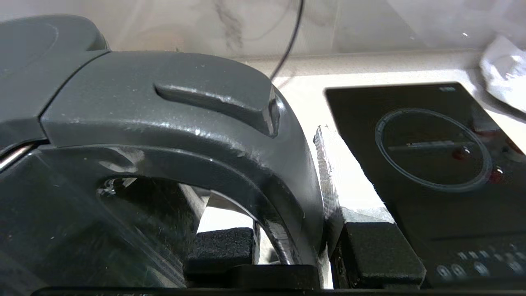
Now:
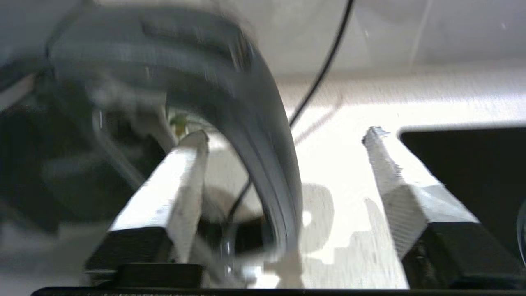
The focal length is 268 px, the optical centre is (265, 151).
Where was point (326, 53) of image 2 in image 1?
[283, 42]
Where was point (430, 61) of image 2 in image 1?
[340, 49]
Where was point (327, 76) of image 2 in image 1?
[283, 57]
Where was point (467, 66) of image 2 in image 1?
[360, 53]
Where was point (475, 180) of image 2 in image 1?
[362, 112]
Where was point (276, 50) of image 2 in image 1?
[253, 39]
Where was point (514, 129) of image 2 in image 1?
[383, 88]
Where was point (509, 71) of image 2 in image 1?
[380, 57]
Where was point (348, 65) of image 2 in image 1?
[295, 50]
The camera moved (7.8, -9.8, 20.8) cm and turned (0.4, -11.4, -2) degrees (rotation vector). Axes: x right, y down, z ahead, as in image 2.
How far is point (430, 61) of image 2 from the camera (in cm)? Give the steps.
In image 1: (340, 49)
Lens distortion: small
Corrected for the turn = (340, 49) rotated by (-0.4, 11.4, 2) degrees = (405, 47)
Shift in x = 405 - 430 = -25 px
Pixels from centre = 405 - 265 = 140 px
Depth = (focal length · move right - pixels from centre · move ahead) / shift = (268 · 7.8 - 140 · 20.8) / (-25) = (2090.4 - 2912) / (-25) = -821.6 / (-25) = 32.9 cm
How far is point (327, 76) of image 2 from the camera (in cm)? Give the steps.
In image 1: (283, 57)
Lens distortion: small
Corrected for the turn = (283, 57) rotated by (-0.4, 11.4, 2) degrees = (341, 57)
Shift in y = 57 - 76 = -19 px
Pixels from centre = 57 - 151 = -94 px
Depth = (focal length · move down - pixels from centre · move ahead) / shift = (268 · (-9.8) - (-94) · 20.8) / (-19) = (-2626.4 - (-1955.2)) / (-19) = -671.2 / (-19) = 35.3 cm
